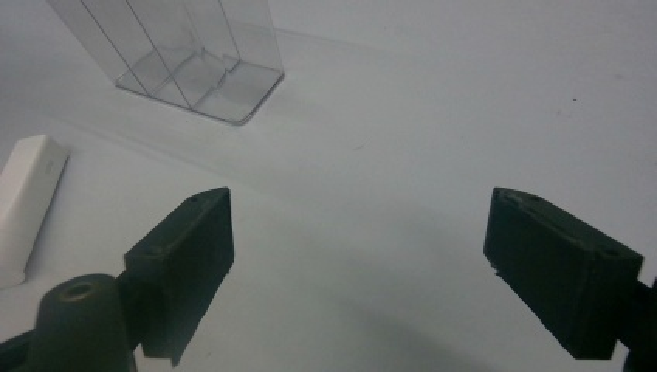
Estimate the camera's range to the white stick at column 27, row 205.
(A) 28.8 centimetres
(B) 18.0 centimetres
(B) 18.0 centimetres
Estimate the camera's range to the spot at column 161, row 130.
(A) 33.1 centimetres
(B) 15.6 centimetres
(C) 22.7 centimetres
(C) 22.7 centimetres
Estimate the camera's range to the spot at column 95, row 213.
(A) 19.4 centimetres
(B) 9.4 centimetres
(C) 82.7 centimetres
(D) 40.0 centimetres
(A) 19.4 centimetres
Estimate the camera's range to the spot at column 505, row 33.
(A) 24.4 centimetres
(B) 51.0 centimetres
(A) 24.4 centimetres
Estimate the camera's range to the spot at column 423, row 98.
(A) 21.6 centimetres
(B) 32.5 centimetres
(A) 21.6 centimetres
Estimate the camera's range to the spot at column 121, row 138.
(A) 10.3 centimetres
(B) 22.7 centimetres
(B) 22.7 centimetres
